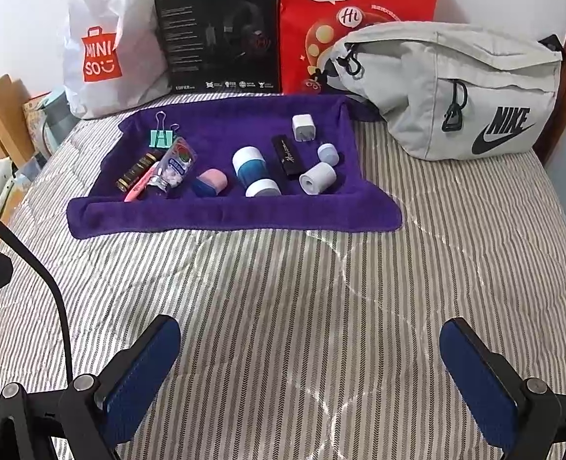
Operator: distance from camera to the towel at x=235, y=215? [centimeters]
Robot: ~31.3 centimeters
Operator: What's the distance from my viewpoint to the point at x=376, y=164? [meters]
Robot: ~0.377 meters
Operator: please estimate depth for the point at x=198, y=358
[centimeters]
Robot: ~24.5 centimeters
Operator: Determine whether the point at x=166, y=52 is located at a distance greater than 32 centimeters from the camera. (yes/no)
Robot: yes
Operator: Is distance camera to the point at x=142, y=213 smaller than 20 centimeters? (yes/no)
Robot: no
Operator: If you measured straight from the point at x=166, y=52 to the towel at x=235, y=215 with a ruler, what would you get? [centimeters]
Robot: ~36.9 centimeters
